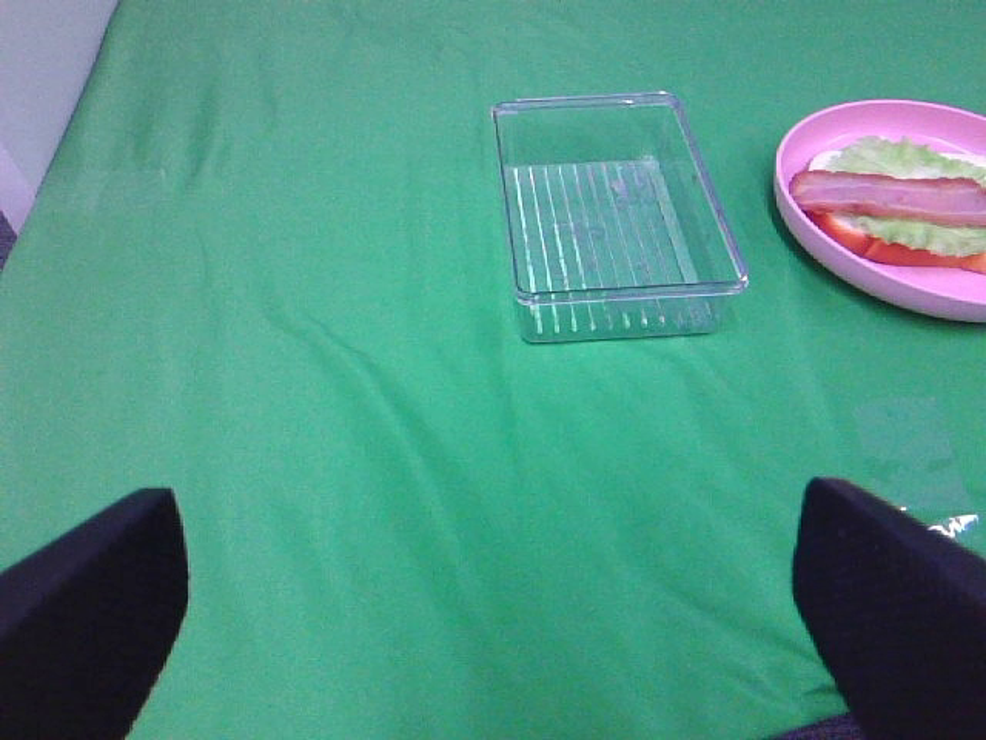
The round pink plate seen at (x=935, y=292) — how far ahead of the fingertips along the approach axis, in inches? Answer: Still 12.7 inches.
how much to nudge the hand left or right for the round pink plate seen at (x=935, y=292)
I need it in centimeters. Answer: Best guess: 26.4 centimeters right.
